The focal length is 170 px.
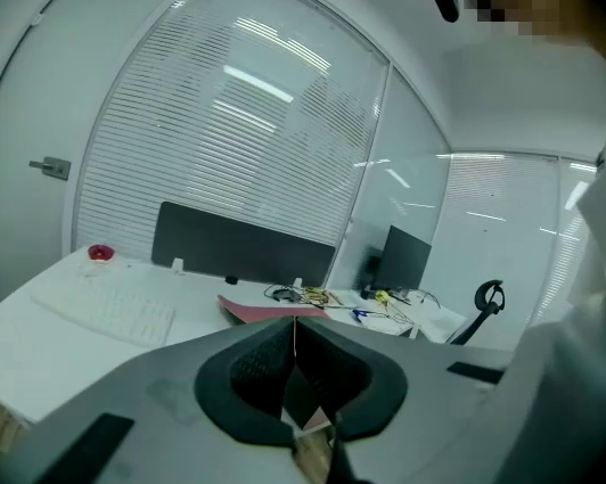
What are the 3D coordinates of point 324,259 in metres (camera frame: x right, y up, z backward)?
(0.105, -0.085, -0.856)

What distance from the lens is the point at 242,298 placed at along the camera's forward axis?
0.565 metres

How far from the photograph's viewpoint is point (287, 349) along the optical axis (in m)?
0.097

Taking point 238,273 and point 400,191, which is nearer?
point 238,273

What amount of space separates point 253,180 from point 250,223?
0.174 m

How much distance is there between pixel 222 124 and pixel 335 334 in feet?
2.349

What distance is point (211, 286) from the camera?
0.554 metres

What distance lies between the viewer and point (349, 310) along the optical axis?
0.762m

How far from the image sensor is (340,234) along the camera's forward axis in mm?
923

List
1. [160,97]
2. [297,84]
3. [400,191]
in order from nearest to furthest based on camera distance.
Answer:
[160,97]
[297,84]
[400,191]

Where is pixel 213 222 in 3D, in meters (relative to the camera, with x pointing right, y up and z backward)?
(-0.317, 0.067, -0.561)

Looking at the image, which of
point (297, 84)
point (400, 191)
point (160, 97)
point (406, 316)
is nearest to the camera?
point (160, 97)

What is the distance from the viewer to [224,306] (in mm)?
470

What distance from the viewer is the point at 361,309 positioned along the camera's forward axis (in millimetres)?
788

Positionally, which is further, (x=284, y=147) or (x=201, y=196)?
(x=284, y=147)

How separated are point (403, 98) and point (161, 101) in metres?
1.450

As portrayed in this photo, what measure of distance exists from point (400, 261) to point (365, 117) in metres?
0.879

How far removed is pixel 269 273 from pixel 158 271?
0.432 metres

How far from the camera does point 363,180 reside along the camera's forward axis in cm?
88.7

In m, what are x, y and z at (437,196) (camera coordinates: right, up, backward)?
(1.324, 0.426, -1.429)

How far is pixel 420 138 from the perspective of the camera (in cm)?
109.9

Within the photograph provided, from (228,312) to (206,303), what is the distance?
0.072 m

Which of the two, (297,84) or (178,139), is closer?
(178,139)
